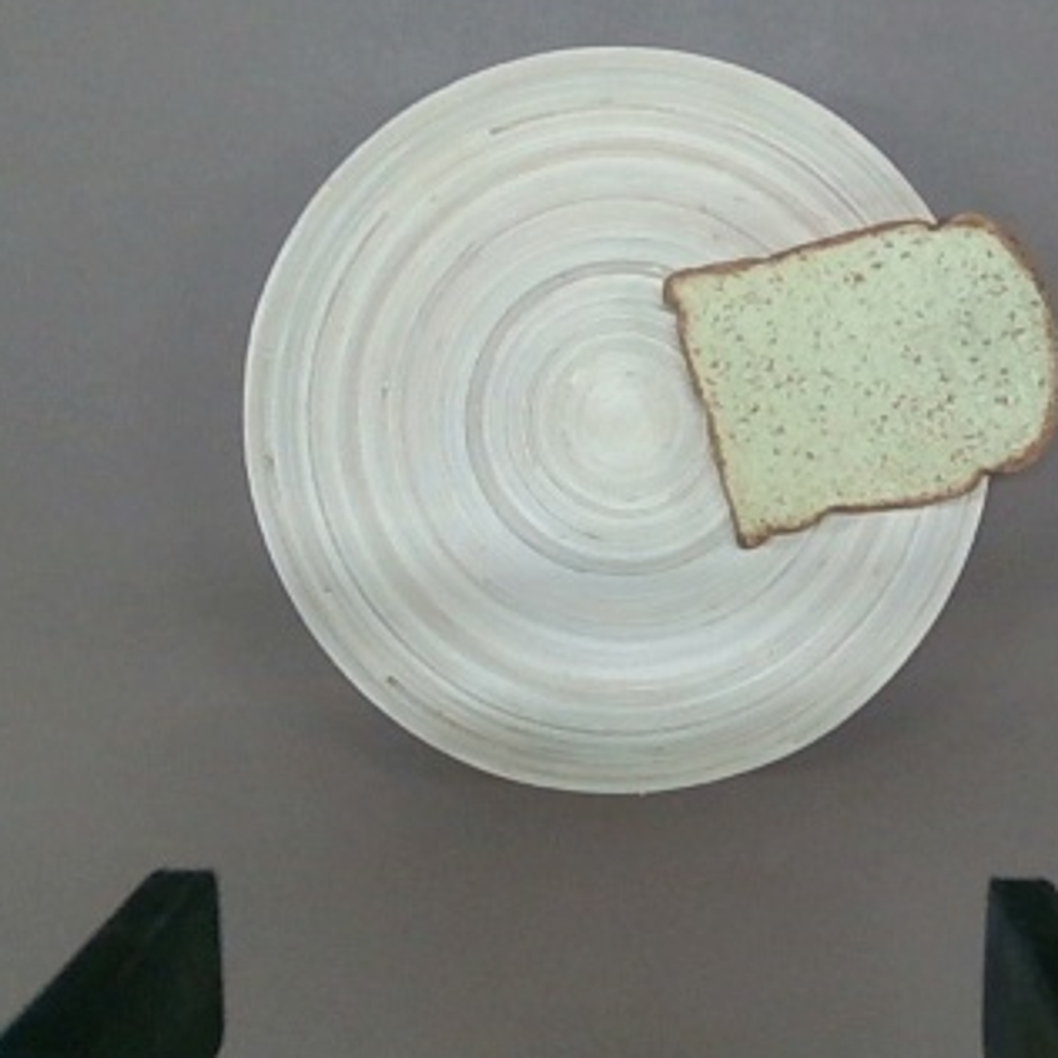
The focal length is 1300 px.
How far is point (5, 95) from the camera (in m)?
0.530
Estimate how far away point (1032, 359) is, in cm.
48.7
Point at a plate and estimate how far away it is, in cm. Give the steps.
Pixel: (463, 436)
Edges: (527, 57), (675, 789)
Apparent span = √((675 − 527)² + (789 − 57)²) = 747 px
Real span ≈ 30.0 cm
Distance from the camera = focal length × real span / apparent span = 1300 × 30.0 / 747 = 52.2 cm
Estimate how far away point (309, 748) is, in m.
0.564
